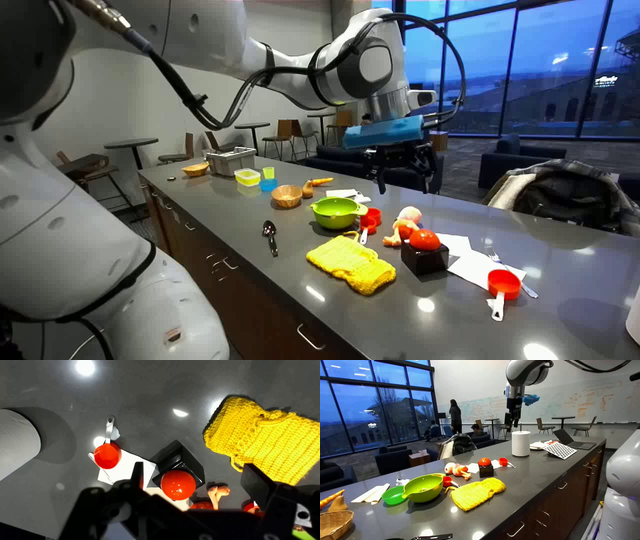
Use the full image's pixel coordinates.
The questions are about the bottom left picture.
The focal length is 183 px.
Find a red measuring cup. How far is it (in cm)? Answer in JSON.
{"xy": [107, 456], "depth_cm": 52.4}
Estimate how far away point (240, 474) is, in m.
0.523
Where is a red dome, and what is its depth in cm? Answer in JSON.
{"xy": [178, 484], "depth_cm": 43.1}
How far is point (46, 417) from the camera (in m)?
0.516
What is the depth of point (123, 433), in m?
0.514
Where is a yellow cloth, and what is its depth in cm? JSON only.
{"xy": [264, 437], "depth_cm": 42.1}
